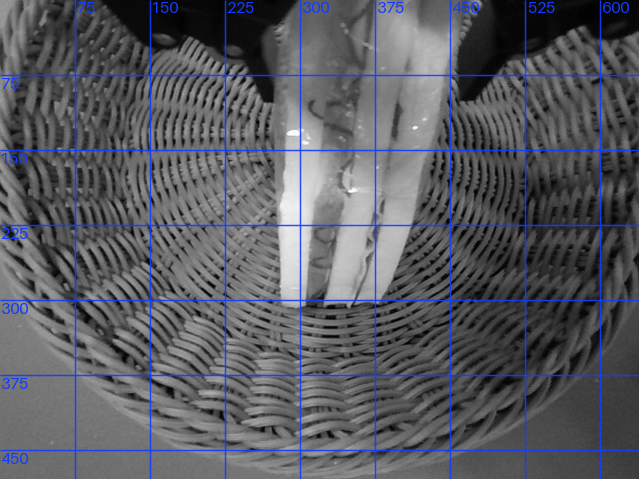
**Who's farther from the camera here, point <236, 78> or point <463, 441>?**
Point <236, 78>

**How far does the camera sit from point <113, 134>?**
Approximately 198 mm

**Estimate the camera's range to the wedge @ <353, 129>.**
Approximately 124 mm

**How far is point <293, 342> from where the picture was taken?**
Approximately 184 mm

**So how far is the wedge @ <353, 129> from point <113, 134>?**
Approximately 139 mm

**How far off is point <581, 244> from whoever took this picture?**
Approximately 172 mm

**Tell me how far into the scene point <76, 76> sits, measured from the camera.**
Approximately 183 mm

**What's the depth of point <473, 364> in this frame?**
Approximately 162 mm

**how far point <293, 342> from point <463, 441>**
Approximately 82 mm

